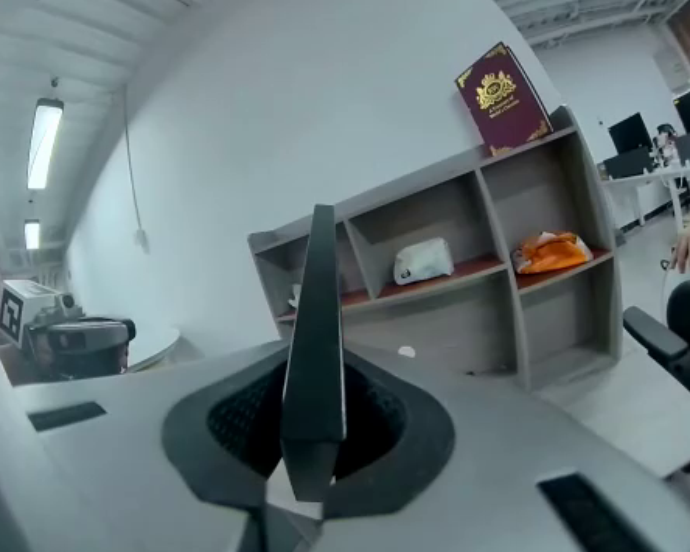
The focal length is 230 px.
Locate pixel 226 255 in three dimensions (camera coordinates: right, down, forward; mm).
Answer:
(-492, -72, 898)

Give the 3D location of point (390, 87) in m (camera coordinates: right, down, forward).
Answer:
(0.144, -0.525, 0.531)

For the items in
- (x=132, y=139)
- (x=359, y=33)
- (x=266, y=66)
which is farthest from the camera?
(x=132, y=139)

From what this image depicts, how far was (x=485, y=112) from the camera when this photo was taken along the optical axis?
0.42 meters

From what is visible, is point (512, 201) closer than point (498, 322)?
Yes

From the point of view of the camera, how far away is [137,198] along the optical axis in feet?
3.62

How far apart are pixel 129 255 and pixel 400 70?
1920mm

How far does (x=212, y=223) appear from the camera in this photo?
34.94 inches

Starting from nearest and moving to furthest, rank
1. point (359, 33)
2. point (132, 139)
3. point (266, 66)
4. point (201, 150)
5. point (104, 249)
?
point (359, 33) → point (266, 66) → point (201, 150) → point (132, 139) → point (104, 249)

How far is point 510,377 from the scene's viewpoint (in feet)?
1.92

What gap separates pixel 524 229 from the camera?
52.9 cm

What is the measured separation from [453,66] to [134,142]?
5.990 feet

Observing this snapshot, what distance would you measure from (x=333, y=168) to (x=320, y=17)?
58.0 cm

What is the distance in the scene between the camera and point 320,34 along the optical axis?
53.2 cm

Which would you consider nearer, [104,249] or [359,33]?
[359,33]

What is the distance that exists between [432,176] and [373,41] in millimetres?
471

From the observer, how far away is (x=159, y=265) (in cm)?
112.6

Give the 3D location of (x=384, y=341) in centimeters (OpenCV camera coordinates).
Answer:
(12.4, 20.6, 74.3)

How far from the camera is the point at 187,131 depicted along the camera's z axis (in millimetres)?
833

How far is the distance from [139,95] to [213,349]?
1.74 m

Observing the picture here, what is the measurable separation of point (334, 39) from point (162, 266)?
1.39 meters

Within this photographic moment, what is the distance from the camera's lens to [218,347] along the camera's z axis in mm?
1068

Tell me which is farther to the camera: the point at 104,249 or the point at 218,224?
the point at 104,249
